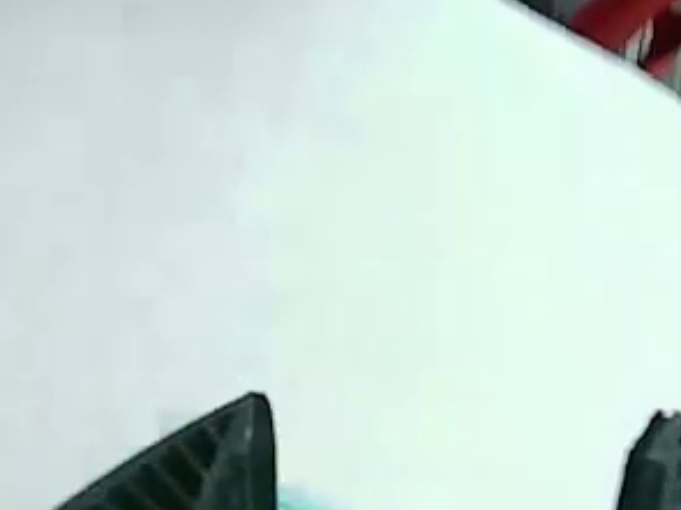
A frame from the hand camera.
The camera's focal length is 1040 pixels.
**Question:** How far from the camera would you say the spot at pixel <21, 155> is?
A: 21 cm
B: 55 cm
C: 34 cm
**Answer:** C

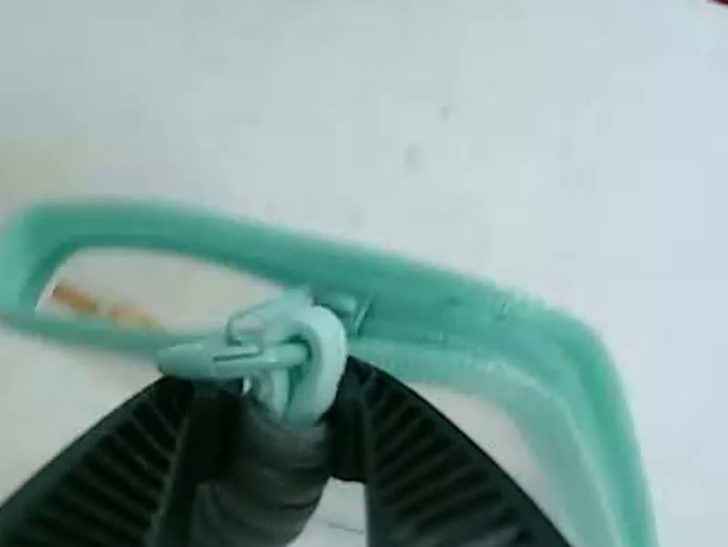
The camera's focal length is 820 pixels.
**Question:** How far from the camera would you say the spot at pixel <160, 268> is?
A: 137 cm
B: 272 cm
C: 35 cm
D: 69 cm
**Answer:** C

